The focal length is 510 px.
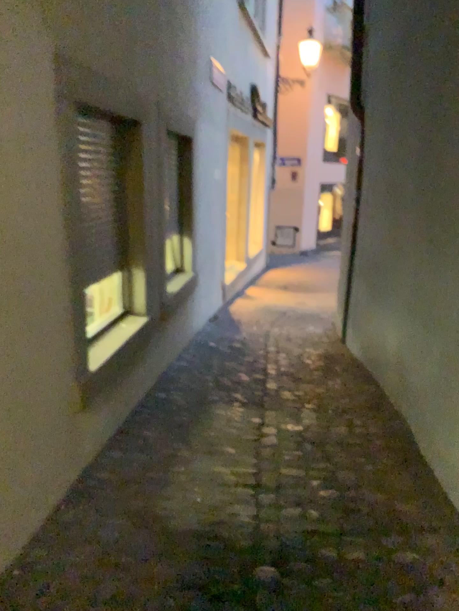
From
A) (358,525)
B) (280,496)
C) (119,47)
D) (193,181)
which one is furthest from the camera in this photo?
(193,181)

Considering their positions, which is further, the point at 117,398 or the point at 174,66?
the point at 174,66

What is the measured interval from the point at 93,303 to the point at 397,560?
2.05m

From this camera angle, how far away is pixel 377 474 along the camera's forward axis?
2457 mm

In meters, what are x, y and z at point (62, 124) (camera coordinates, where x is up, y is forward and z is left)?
(0.67, 1.96, 0.64)

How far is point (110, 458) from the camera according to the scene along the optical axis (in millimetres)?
2498

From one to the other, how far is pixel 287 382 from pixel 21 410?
2.30m

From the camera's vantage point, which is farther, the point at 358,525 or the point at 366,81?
the point at 366,81

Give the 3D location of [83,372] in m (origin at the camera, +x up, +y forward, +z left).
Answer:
(-0.33, 2.31, 0.65)

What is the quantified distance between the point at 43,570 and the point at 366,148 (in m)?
3.69

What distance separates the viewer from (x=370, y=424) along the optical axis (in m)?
3.02

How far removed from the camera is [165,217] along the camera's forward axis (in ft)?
12.4

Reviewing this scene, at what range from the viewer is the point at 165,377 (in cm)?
369

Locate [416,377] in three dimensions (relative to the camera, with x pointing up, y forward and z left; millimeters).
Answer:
(-432, 2832, -1033)

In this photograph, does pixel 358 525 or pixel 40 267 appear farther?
pixel 358 525

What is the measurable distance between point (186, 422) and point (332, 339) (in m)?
2.34

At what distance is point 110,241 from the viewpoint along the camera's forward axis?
9.33 ft

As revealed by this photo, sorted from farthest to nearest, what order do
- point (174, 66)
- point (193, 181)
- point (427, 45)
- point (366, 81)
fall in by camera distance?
point (193, 181)
point (366, 81)
point (174, 66)
point (427, 45)

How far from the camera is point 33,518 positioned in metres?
1.91

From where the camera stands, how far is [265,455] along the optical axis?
8.65ft

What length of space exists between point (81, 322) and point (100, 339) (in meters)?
0.41

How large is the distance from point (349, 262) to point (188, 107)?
79.3 inches

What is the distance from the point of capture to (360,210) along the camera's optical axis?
4.40 metres
